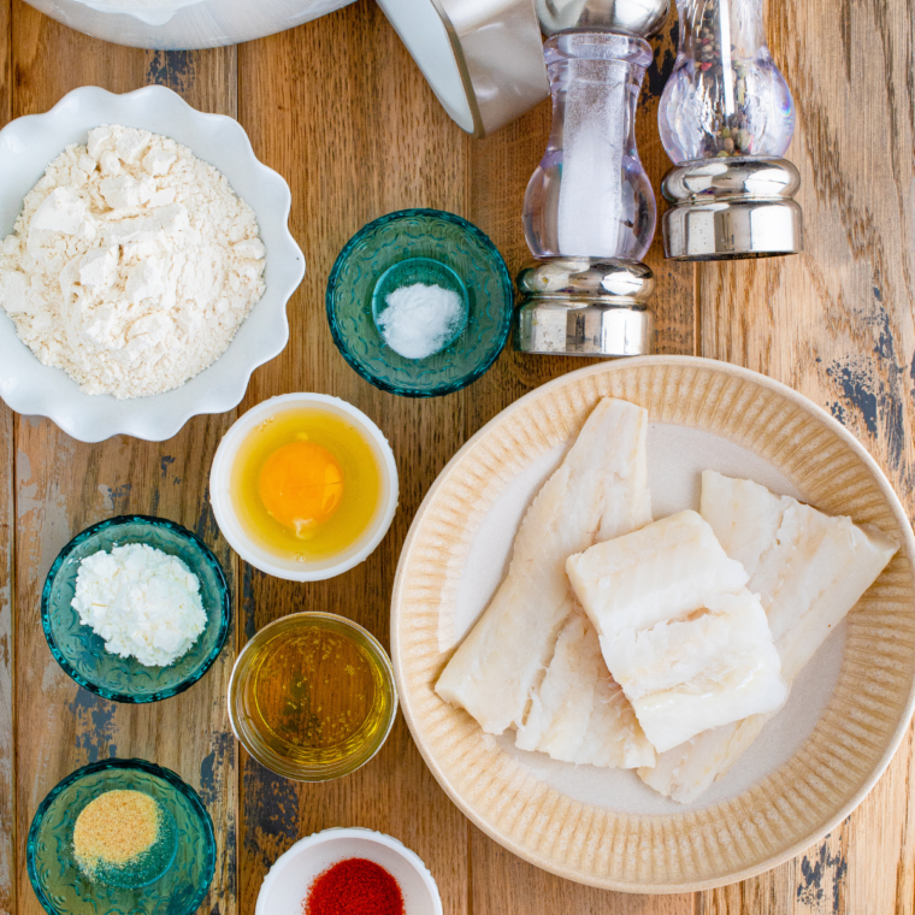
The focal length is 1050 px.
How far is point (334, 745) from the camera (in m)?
0.525
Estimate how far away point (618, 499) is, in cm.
49.9
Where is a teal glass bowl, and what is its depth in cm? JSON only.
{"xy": [92, 648], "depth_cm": 51.3}
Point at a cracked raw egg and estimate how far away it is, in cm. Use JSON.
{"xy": [306, 483], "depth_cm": 51.6}
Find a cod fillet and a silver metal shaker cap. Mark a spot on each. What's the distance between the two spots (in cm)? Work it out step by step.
Cod fillet: pixel (548, 592), depth ≈ 50.1 cm
Silver metal shaker cap: pixel (585, 307), depth ≈ 47.4 cm
Gap in the image plane ≈ 13.3 cm
Depth gap = 50.1 − 47.4 = 2.7 cm
Distance = √(gap in the image plane² + depth gap²) = √(13.3² + 2.7²) = 13.6 cm
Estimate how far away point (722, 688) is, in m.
0.479
